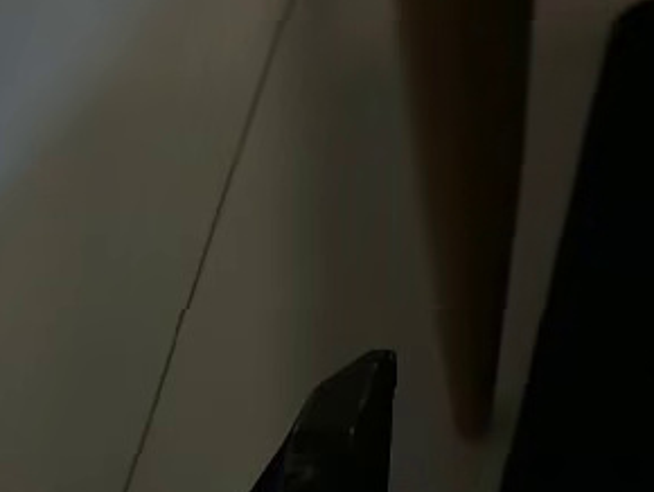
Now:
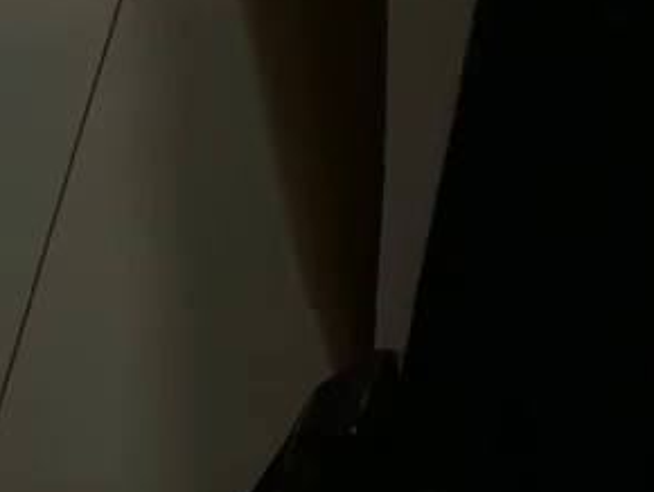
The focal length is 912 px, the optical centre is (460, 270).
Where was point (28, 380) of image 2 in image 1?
[174, 406]
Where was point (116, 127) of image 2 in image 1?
[262, 175]
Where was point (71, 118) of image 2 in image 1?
[222, 166]
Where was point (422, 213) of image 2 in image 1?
[546, 260]
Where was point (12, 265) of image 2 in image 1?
[165, 299]
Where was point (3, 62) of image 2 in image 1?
[165, 114]
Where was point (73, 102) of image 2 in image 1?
[225, 151]
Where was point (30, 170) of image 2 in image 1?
[184, 213]
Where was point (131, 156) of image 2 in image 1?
[275, 202]
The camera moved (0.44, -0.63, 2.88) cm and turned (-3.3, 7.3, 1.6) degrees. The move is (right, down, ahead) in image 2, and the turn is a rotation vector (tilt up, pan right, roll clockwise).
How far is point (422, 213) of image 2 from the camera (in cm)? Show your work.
Same point in image 1: (546, 260)
Lens distortion: small
Without the rotation = (546, 260) rotated by (3.3, -7.3, -1.6) degrees = (429, 207)
Shift in x = 429 - 422 = 7 px, too small to triangulate
Estimated depth ~ 74.6 cm
